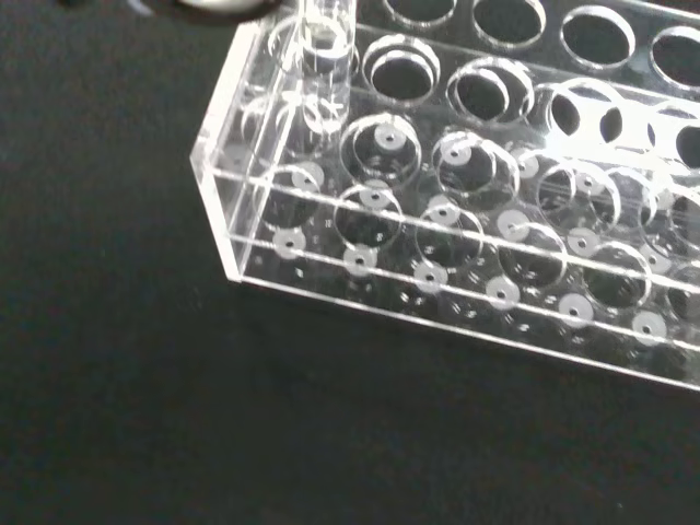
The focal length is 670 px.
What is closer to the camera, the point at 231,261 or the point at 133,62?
the point at 231,261

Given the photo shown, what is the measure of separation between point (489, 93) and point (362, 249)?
82mm

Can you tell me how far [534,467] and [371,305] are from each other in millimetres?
71

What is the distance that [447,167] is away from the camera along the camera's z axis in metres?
0.240

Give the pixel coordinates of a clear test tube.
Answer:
(323,51)

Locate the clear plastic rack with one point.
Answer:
(458,219)

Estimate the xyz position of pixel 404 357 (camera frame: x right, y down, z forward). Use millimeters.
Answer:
(17, 31, 218)

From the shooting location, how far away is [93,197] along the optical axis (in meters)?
0.230

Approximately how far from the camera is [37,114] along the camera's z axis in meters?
0.240

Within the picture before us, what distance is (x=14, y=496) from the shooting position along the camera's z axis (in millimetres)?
195

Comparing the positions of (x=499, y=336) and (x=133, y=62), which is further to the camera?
(x=133, y=62)

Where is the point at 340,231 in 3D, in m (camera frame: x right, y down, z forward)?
(-0.004, -0.011, 0.228)

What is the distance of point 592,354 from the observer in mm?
220

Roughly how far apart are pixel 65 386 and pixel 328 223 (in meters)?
0.098

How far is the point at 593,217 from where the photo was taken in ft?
0.778

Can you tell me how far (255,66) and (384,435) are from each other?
4.60 inches

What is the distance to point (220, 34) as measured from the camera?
0.849 feet

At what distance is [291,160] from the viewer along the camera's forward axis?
0.776 ft
